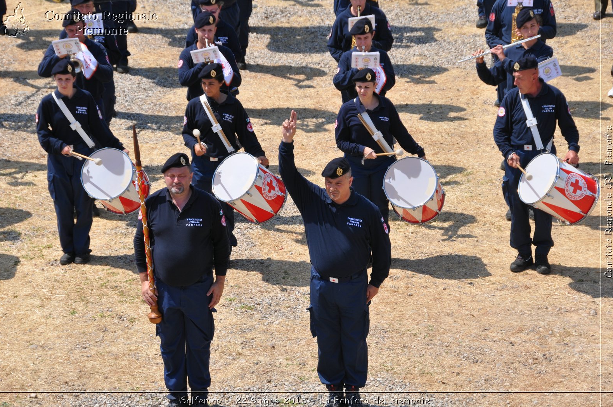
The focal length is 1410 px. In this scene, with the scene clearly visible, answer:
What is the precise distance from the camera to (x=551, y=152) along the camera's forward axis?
15987 mm

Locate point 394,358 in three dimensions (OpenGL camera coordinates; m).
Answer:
(0.86, -1.52, -13.74)

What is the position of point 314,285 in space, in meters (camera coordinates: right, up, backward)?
(0.07, -0.68, -11.67)

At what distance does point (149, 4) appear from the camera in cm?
3909

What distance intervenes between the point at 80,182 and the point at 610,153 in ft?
32.7

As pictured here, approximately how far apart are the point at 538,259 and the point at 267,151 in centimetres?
831

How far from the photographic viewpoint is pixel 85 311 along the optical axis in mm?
15458

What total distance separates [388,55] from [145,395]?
2213 centimetres

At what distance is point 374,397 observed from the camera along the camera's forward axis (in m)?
12.6

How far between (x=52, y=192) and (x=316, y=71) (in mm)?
15587

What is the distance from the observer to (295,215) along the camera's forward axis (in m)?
20.7

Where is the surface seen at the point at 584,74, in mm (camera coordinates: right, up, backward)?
(5777, 2689, -29209)

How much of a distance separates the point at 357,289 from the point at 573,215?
166 inches

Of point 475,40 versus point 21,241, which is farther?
point 475,40

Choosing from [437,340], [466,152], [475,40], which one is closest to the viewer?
[437,340]

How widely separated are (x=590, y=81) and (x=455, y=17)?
857 centimetres

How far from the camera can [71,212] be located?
1733 cm

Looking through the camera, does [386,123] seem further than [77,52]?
No

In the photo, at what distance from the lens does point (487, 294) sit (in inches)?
631

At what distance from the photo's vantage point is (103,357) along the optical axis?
45.2ft

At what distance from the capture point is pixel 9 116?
1059 inches

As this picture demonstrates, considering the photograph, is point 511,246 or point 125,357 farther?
point 511,246

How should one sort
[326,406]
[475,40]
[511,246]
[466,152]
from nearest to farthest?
[326,406]
[511,246]
[466,152]
[475,40]
